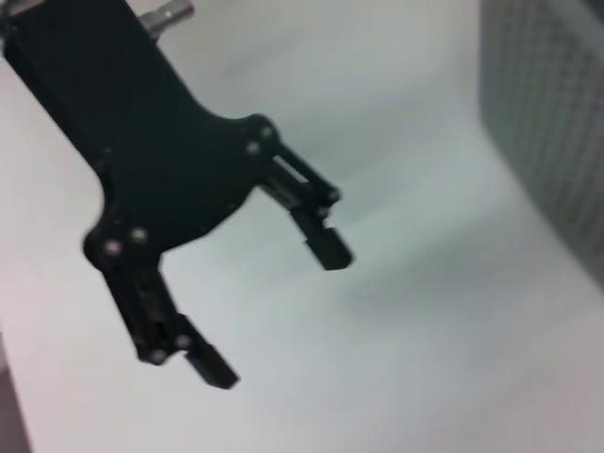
**What depth would a depth sensor at the camera report for point [138, 391]? [cm]**
About 35.5 centimeters

**quick check: point [546, 282] or point [87, 50] closer to cam?**
Point [87, 50]

**depth from camera for point [157, 335]
[cm]**
About 18.2 centimeters

